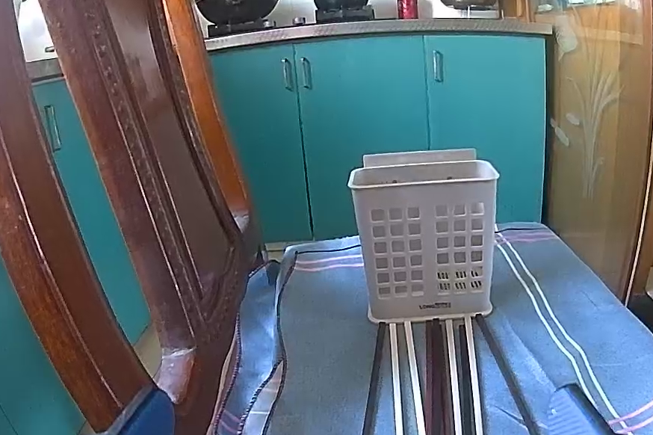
### What horizontal direction, left or right, takes the dark chopstick located at [496, 351] to the blue cloth located at [296, 374] in this picture?
Left.

### Down or up in the picture: which way must the white perforated utensil holder located at [425, 220] go to end up at the blue cloth located at [296, 374]?
Down.

### is the dark chopstick located at [496, 351] down or up from the white perforated utensil holder located at [425, 220] in the photo? one word answer
Down.

### Looking at the picture, would you say the blue cloth located at [296, 374] is left or right of the white perforated utensil holder located at [425, 220]?
Left.

### Does the white perforated utensil holder located at [425, 220] measure less than 20 cm in width? (yes/no)
Yes.

